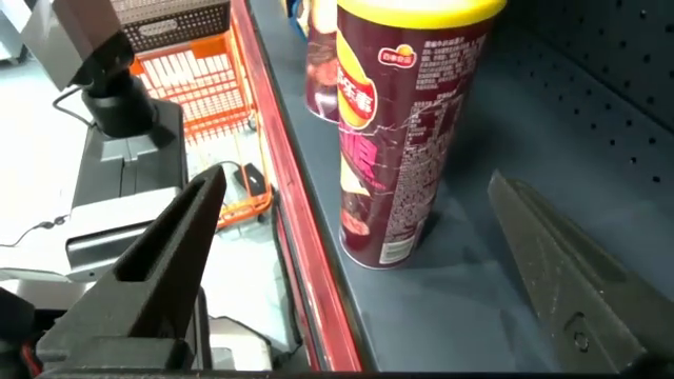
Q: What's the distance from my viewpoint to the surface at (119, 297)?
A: 7.3 centimeters
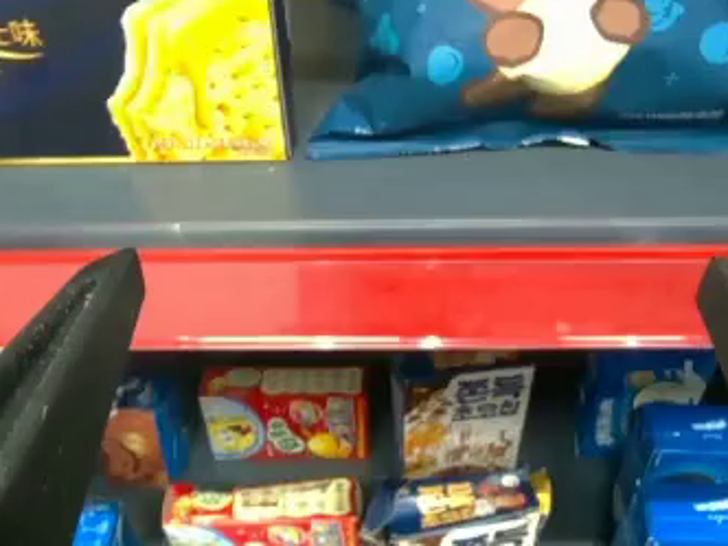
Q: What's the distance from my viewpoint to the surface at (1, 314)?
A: 29.5 centimeters
